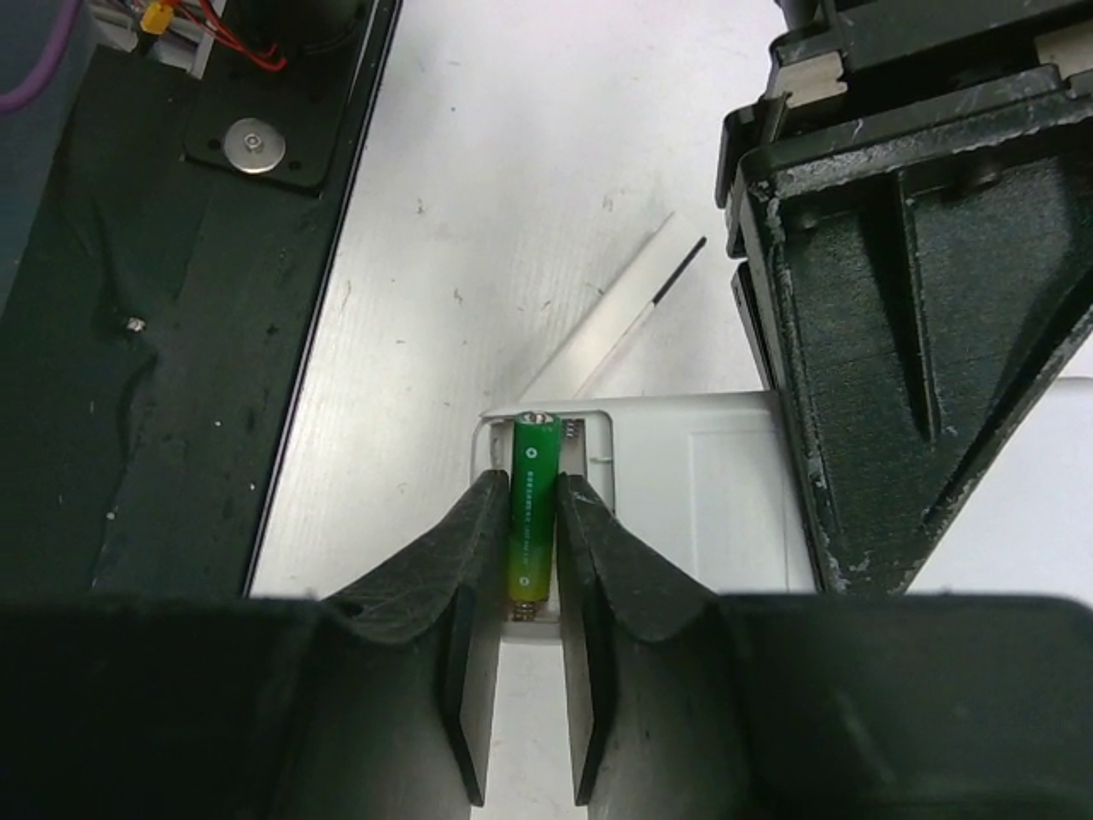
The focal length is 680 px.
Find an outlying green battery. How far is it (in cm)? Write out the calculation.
Location: (537, 431)
Edges: (529, 619), (538, 413)
Span in pixels = sqrt((538 - 529)^2 + (619 - 413)^2) = 206 px
Real span ≈ 4.5 cm
Distance from the camera = focal length * real span / span in pixels = 680 * 4.5 / 206 = 14.9 cm
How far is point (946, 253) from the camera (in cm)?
11.8
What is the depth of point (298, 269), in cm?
34.0
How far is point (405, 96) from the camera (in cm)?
36.9
